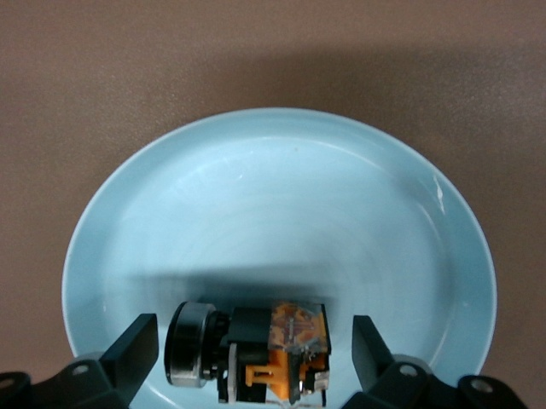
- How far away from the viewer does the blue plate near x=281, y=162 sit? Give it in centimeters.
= 13.6
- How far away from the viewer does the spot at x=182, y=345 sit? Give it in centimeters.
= 13.1
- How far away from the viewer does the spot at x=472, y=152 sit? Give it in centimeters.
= 13.8
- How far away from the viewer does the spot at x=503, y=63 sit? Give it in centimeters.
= 12.8
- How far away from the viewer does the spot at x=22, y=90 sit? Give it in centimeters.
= 13.4
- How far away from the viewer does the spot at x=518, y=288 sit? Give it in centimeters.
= 15.6
